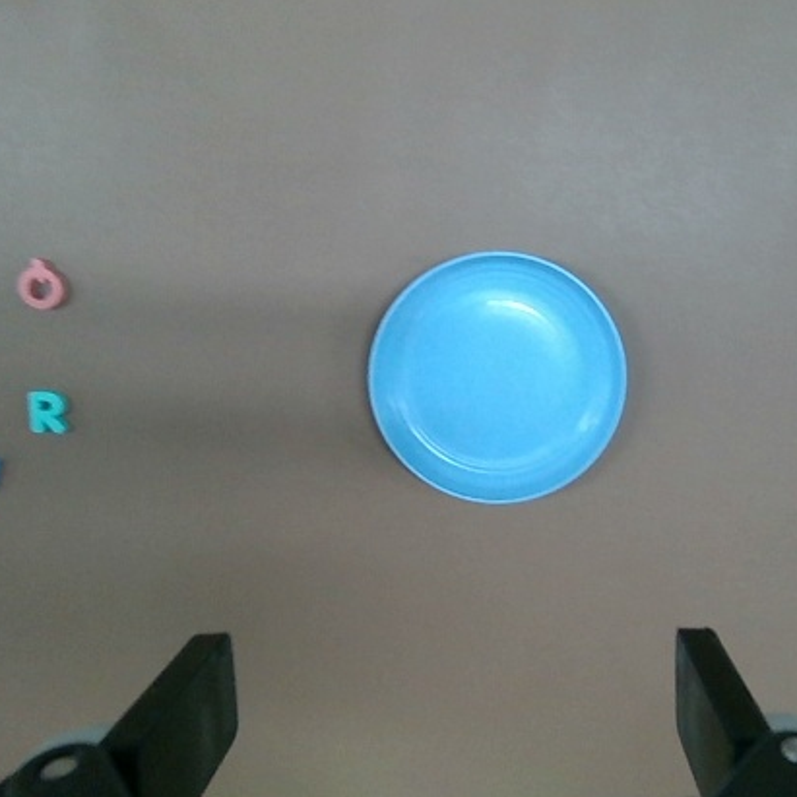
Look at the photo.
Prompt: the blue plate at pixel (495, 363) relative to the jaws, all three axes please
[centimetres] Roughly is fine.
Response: In the tool frame, the blue plate at pixel (495, 363) is offset from the fingertips by 1 cm to the right, 1 cm up and 44 cm forward.

